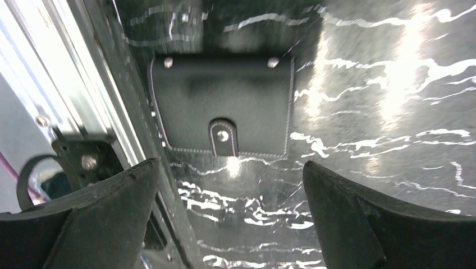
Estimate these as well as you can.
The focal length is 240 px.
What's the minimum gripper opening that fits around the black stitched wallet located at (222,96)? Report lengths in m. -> approx. 0.115 meters
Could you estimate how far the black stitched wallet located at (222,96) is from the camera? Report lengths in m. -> approx. 0.195 meters
